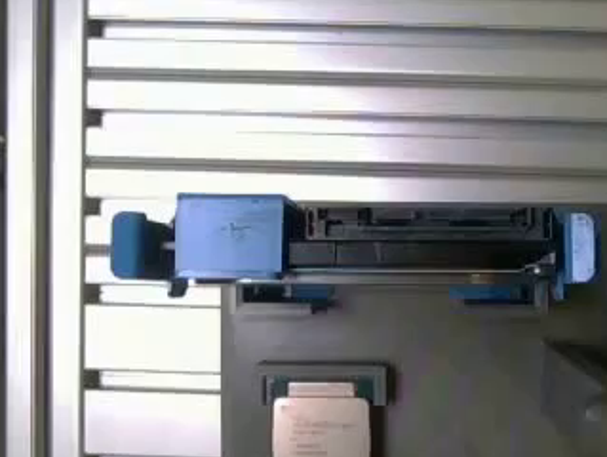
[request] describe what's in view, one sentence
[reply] A square metal-topped chip sits in a dark holder below a long black assembly with coloured end pieces, all on a slotted metal work surface.
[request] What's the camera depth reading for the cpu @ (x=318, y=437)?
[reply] Around 31.8 centimetres.
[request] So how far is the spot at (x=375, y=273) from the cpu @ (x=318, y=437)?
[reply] Just about 15.6 centimetres.
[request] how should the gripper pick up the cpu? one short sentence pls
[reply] Grip it gently by its outer edges and keep off the contacts underneath.
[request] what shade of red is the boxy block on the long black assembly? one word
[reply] Blue
